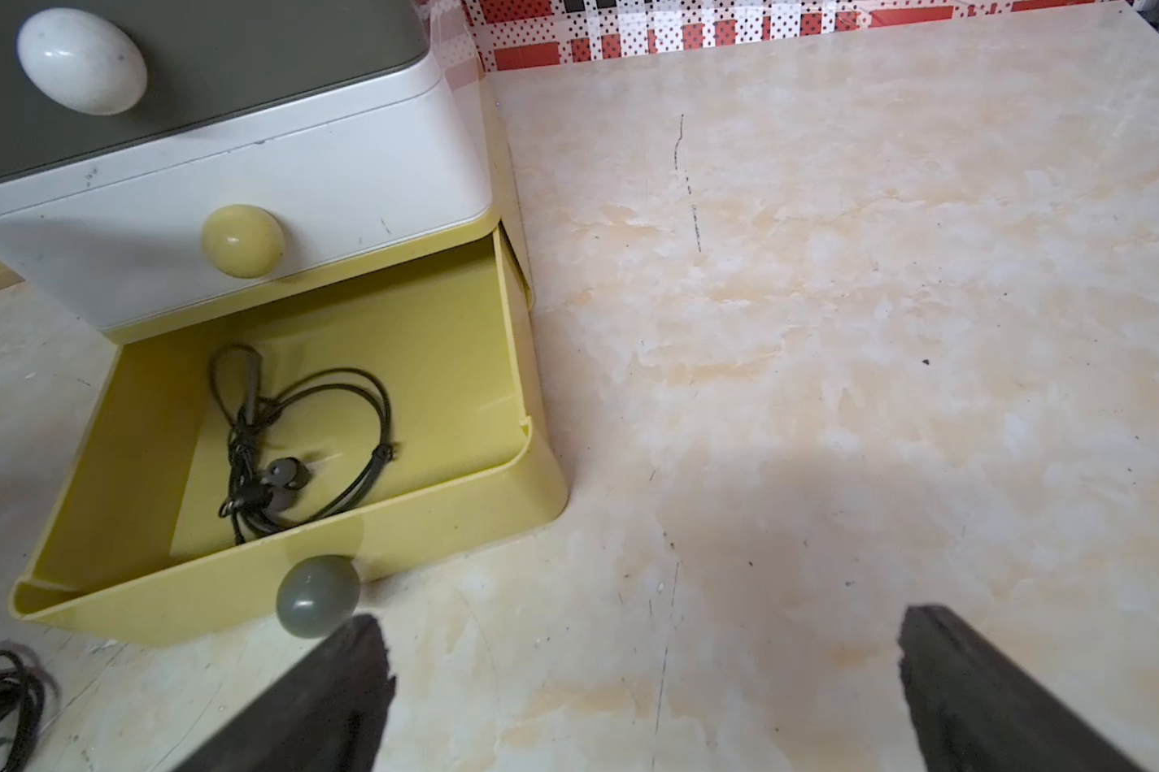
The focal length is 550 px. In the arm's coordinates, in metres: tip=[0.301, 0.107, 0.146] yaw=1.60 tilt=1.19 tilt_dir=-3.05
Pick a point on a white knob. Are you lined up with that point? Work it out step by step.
White knob: at (81, 61)
Spot straight below the gripper: (697, 758)
Error right in the picture ≈ -0.168 m
Error up in the picture ≈ 0.145 m
Picture right, in the arm's axes = (cos(yaw), sin(yaw)) = (cos(1.60), sin(1.60)) = (-0.029, 1.000)
Picture up, in the arm's axes = (-sin(yaw), cos(yaw)) = (-1.000, -0.029)
Move = error right · picture right + error up · picture up = -0.168 · (-0.029, 1.000) + 0.145 · (-1.000, -0.029) = (-0.140, -0.172) m
Goal = tip + move = (0.301, 0.107) + (-0.140, -0.172) = (0.161, -0.065) m
Distance to move = √((-0.140)² + (-0.172)²) = 0.222 m
Lined up (within 0.02 m)? 0.222 ≥ 0.02, so no
